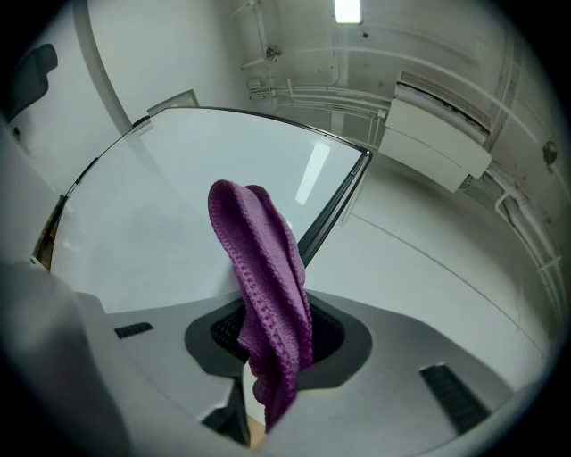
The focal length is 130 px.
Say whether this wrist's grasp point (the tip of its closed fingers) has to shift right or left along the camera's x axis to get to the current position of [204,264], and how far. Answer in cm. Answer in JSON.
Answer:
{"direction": "left", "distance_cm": 7.3}

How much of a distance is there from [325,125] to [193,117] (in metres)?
1.642

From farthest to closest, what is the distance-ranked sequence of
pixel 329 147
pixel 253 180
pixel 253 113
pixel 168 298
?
pixel 253 113, pixel 329 147, pixel 253 180, pixel 168 298

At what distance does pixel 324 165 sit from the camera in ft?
0.647

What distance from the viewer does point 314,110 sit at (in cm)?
134.4

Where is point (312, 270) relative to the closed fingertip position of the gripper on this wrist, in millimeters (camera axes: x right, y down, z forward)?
(178, 210, 632)

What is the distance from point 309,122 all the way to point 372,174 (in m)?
1.085

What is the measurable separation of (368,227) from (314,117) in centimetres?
151.5

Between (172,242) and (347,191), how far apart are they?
233 millimetres

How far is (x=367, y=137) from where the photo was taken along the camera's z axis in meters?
1.251

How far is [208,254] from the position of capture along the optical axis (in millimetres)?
131

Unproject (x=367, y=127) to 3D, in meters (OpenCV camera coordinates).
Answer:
(0.938, -1.089, 1.162)

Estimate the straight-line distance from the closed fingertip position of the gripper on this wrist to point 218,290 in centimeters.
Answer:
5.4

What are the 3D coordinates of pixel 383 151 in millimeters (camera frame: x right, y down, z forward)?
(936, -687, 995)

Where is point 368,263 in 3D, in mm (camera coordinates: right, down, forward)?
(518, 234, 716)

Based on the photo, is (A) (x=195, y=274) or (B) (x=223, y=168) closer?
(A) (x=195, y=274)

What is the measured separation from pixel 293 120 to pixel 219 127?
71.61 inches

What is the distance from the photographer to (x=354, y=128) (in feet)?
4.122

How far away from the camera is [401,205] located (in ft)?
2.999

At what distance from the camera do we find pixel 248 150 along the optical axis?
221 millimetres

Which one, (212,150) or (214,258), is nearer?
(214,258)

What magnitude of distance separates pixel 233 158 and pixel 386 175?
152.3 centimetres

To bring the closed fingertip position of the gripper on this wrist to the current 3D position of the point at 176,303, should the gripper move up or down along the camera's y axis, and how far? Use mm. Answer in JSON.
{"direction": "down", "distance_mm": 26}

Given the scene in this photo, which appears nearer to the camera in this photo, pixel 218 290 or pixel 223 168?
pixel 218 290

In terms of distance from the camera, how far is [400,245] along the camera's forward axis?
737 mm

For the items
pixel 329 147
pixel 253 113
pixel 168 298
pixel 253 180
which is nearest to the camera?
pixel 168 298

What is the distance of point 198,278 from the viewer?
0.118 metres
